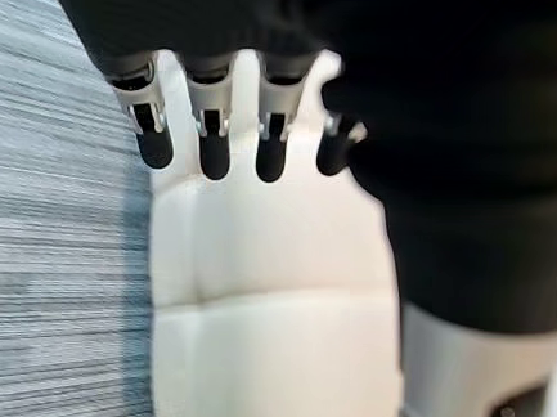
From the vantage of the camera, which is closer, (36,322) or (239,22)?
(239,22)

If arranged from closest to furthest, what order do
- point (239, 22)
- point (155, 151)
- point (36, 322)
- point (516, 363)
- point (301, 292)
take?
point (516, 363) < point (239, 22) < point (155, 151) < point (301, 292) < point (36, 322)

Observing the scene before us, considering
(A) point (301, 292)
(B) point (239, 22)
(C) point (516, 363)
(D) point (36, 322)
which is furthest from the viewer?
(D) point (36, 322)

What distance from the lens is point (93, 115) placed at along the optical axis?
28.43 inches

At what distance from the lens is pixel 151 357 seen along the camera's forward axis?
683 mm

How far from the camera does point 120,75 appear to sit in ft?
0.379

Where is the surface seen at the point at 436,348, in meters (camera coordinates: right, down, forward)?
(0.023, 0.020, 0.057)

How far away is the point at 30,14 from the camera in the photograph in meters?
0.707

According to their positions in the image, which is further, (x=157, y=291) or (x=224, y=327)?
(x=157, y=291)

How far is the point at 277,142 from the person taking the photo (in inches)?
6.81

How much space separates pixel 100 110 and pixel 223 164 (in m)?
0.620

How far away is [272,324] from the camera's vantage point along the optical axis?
1.357 feet

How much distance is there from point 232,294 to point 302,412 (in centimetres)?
15.0

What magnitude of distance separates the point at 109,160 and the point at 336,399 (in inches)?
21.86

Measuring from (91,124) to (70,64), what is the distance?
10.8 centimetres

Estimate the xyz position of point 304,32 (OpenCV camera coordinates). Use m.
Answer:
(0.004, -0.028, 0.067)

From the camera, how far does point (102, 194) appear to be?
27.45 inches

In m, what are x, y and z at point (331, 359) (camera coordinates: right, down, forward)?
(0.054, 0.157, 0.405)

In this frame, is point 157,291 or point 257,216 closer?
point 257,216

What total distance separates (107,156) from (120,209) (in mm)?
96

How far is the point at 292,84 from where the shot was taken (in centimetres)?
13.4

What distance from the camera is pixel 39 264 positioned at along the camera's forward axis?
61.6 cm

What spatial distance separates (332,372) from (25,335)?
467mm
